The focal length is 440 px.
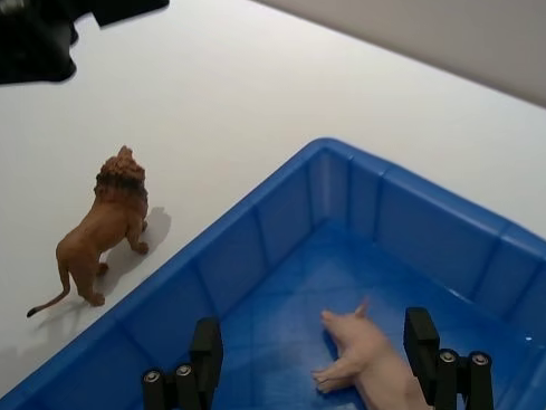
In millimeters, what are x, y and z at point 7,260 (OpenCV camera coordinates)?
(-199, 42, 338)

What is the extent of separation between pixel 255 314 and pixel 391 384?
0.322 feet

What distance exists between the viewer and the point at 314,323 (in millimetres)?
274

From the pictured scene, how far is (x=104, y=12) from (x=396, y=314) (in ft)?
0.77

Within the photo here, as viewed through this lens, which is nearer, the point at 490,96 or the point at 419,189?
the point at 419,189

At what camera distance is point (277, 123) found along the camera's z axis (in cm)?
40.6

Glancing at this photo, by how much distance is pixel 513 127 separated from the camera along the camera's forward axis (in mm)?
371

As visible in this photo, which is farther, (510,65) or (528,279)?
(510,65)

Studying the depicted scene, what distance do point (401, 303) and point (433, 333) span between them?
0.411ft

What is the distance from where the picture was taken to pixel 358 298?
281 mm

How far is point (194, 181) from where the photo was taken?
0.37 metres

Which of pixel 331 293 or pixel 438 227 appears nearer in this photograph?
pixel 438 227

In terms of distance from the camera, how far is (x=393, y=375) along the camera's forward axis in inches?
8.61

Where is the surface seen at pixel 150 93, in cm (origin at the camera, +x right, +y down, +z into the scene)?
(-12.4, -11.3, 45.6)

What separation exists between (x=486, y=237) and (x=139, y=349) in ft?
0.64

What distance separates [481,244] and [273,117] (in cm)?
23.5

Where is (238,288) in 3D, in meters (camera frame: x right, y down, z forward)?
(-0.022, 0.053, 0.279)

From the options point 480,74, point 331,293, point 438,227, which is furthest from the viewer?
point 480,74

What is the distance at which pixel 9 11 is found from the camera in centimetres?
9.4

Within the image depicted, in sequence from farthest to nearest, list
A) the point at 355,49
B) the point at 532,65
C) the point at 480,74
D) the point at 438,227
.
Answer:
the point at 355,49 → the point at 480,74 → the point at 532,65 → the point at 438,227

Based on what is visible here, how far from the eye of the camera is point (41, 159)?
0.41 m

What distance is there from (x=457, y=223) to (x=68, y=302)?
25.9cm

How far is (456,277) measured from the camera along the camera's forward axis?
26.5cm
